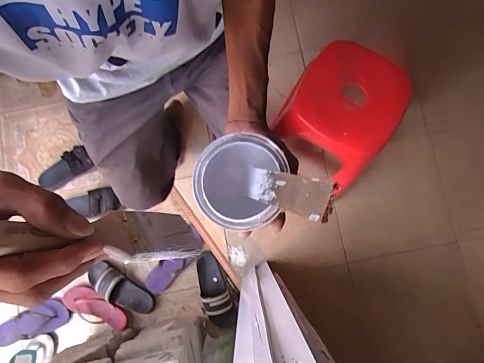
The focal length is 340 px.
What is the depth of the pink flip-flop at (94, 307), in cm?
120.7
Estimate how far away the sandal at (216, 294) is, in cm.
119.5
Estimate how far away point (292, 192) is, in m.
0.33
